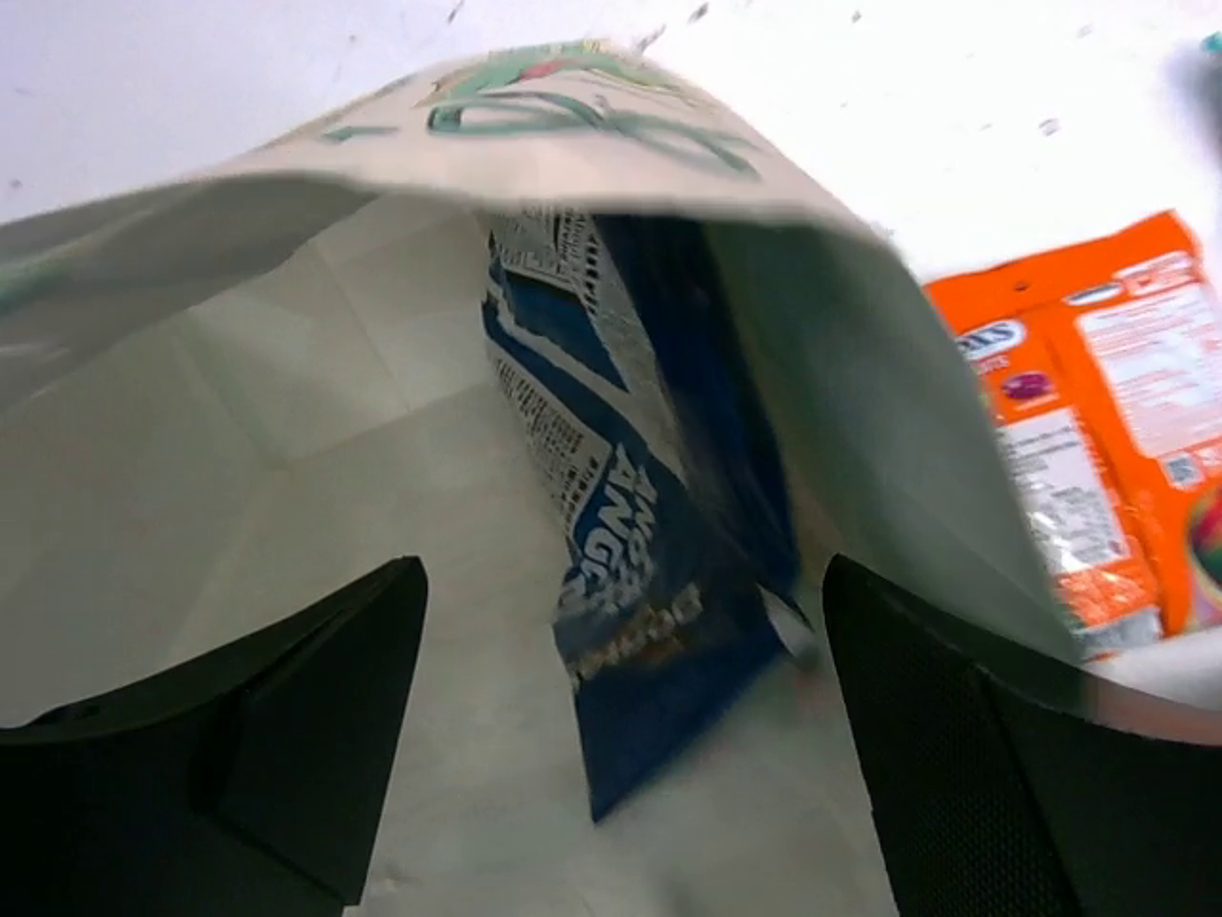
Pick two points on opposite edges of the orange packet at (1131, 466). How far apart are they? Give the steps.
Real size: about 16.0 cm
Endpoints: (1055, 249), (1188, 627)
Apparent size = sqrt((1188 - 1055)^2 + (627 - 249)^2) = 401 px
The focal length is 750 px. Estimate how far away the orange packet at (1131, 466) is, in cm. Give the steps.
Distance from the camera = focal length * real size / apparent size = 750 * 16.0 / 401 = 29.9 cm
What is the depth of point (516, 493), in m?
0.334
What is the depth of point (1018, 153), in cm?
32.5
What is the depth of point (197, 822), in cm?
7.3
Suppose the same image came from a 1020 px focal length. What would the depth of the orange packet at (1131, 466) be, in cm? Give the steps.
Distance from the camera = focal length * real size / apparent size = 1020 * 16.0 / 401 = 40.7 cm
